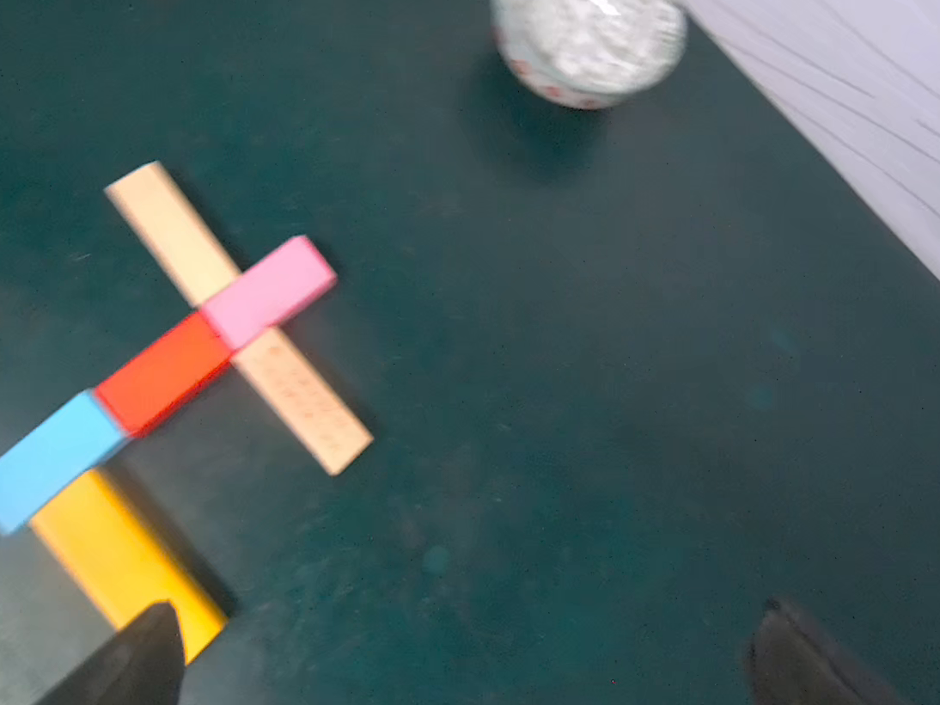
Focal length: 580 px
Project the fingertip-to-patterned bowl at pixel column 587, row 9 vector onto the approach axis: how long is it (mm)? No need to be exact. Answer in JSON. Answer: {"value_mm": 354}
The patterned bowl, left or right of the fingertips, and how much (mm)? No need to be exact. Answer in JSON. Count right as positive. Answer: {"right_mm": 86}
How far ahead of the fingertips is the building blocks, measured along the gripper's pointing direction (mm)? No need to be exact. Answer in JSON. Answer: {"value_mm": 180}
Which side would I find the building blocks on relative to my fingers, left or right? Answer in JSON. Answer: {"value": "left"}
